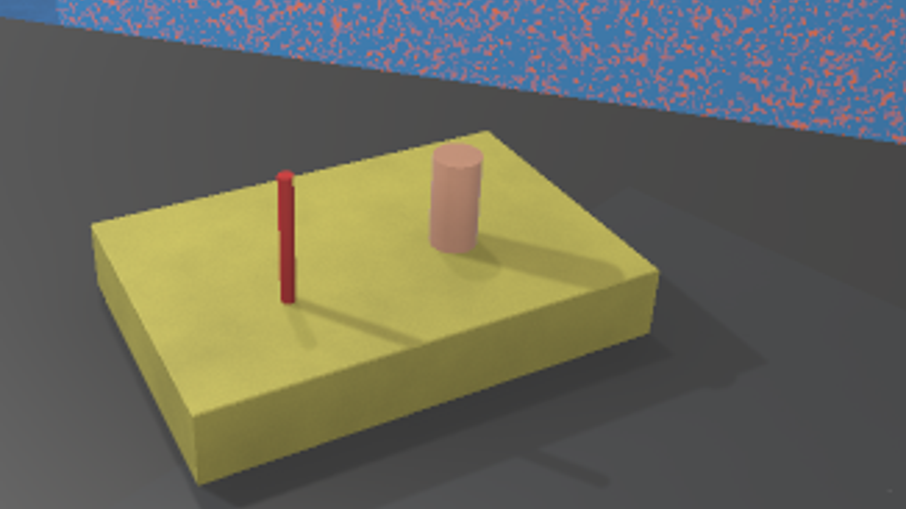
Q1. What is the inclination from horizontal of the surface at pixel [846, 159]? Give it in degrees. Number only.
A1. 0

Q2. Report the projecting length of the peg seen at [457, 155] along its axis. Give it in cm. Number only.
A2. 3.2

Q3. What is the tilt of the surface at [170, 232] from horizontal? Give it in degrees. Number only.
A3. 0

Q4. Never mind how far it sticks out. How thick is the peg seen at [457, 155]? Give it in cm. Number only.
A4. 1.6

